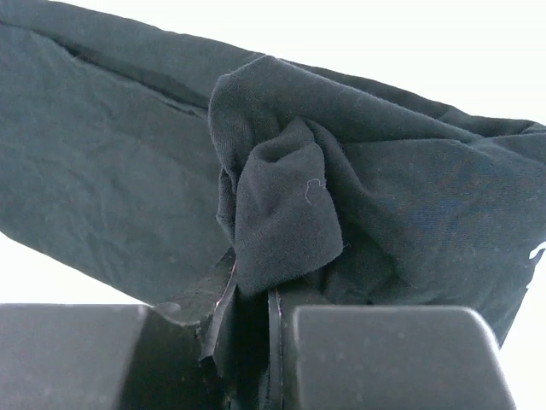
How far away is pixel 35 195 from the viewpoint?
274 millimetres

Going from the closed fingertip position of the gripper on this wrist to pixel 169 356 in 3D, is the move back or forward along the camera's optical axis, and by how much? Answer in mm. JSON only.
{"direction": "back", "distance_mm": 102}

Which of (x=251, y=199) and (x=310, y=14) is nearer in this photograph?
(x=251, y=199)

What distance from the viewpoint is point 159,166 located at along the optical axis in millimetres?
236

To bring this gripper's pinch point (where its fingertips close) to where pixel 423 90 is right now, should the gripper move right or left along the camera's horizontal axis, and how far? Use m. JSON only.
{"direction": "right", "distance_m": 0.083}

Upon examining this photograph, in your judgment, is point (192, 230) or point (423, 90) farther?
point (192, 230)

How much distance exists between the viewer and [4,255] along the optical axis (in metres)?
0.312

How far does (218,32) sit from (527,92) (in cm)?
16.6

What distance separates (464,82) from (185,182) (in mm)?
173

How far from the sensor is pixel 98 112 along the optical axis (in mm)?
250

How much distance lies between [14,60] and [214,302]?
11.62 inches

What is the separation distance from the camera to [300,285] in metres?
0.092

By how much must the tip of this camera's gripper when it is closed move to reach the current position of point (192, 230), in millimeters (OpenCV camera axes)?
(-49, -3, 79)

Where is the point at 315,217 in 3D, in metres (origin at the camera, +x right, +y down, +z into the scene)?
(0.014, 0.002, 0.108)

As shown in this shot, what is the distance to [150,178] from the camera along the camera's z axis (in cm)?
23.8

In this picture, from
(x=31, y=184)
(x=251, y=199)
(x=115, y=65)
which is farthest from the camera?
(x=31, y=184)

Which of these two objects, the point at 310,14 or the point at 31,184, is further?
the point at 31,184

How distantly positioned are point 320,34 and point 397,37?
4.0cm

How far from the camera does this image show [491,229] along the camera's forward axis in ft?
0.527

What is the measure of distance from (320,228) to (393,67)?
112mm

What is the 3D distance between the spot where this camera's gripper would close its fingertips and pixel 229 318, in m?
0.069

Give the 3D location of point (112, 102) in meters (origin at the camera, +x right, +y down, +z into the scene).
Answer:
(-0.119, -0.079, 0.245)

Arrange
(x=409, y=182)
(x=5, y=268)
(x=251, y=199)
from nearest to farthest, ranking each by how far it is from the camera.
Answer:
(x=251, y=199), (x=409, y=182), (x=5, y=268)

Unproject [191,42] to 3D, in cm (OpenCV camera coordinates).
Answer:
(-5.1, -10.5, 20.7)

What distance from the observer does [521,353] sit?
0.573 ft

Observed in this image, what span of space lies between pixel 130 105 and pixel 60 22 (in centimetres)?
7.6

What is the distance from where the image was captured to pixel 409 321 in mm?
32
